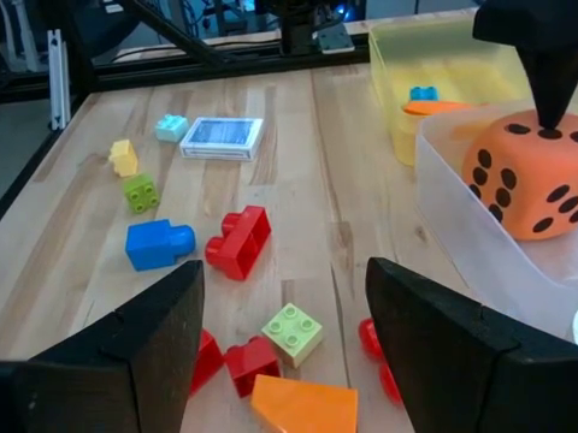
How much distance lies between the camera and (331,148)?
0.47m

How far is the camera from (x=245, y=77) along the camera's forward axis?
2.079ft

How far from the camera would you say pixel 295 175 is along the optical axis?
17.29 inches

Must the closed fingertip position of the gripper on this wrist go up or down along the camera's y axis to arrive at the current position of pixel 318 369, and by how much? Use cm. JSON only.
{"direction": "down", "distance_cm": 9.1}

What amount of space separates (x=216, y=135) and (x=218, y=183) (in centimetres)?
8.1

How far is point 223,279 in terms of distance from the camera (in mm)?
341

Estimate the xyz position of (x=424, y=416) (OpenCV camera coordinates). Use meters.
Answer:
(0.027, 0.040, 0.081)

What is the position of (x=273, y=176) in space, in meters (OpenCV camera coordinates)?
(-0.018, -0.045, 0.440)

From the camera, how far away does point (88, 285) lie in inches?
13.52

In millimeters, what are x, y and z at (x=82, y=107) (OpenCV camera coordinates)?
(-336, -178, 607)

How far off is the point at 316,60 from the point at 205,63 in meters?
0.18

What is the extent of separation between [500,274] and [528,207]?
77 millimetres

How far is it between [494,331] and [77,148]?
56.8 centimetres

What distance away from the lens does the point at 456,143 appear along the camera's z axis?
14.61 inches

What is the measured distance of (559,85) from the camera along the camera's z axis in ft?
0.98

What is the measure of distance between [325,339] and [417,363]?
0.22m

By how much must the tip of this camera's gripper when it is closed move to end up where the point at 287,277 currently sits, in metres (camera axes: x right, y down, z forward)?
(-0.003, 0.034, 0.230)

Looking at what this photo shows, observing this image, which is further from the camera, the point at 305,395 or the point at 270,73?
the point at 270,73

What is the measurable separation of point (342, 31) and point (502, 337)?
2.179 feet

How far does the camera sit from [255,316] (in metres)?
0.31

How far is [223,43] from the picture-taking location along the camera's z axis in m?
0.69

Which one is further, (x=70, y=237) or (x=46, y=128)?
(x=46, y=128)

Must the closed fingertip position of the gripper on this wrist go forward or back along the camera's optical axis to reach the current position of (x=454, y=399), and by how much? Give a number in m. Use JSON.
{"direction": "back", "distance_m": 0.039}

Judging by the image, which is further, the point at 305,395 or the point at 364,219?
the point at 364,219

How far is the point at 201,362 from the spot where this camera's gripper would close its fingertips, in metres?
0.18

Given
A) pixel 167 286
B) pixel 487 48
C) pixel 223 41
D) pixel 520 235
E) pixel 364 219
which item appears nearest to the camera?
pixel 167 286

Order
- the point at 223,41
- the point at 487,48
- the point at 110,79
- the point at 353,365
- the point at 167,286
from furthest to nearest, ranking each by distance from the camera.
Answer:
the point at 223,41
the point at 110,79
the point at 487,48
the point at 353,365
the point at 167,286
